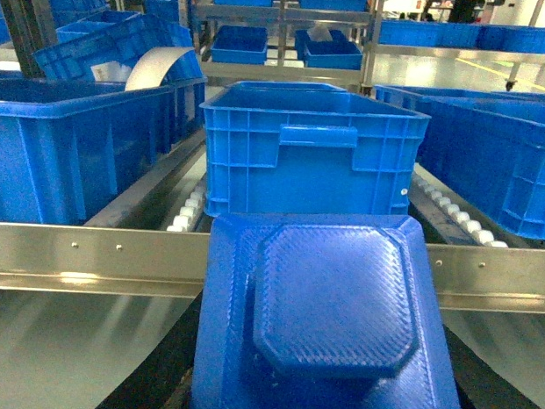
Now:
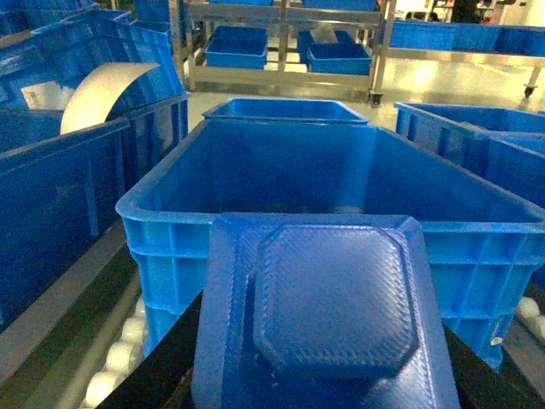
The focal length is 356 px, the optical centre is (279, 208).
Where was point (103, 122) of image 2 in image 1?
[157, 86]
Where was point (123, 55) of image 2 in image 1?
[164, 43]
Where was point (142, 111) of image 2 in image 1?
[178, 84]
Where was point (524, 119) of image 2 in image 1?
[474, 94]
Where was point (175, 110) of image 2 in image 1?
[196, 90]
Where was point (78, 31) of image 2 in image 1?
[135, 24]
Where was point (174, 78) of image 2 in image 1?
[195, 64]
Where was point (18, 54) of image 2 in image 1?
[91, 41]
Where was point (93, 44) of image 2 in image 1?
[145, 34]
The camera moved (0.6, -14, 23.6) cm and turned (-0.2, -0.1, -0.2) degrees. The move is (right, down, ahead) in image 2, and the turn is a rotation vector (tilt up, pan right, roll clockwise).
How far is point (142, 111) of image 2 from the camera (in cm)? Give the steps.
Same point in image 1: (178, 84)
Lens distortion: small
With the camera's turn undone = (178, 84) rotated by (0.2, 0.1, 0.2) degrees = (179, 82)
Shift in x = 179 - 142 = 37 px
Pixels from centre = 179 - 279 = -100 px
Depth = (focal length · move right - pixels from centre · move ahead) / shift = (356 · 0.6 - (-100) · 23.6) / 37 = (213.6 - (-2360)) / 37 = 2573.6 / 37 = 69.6 cm
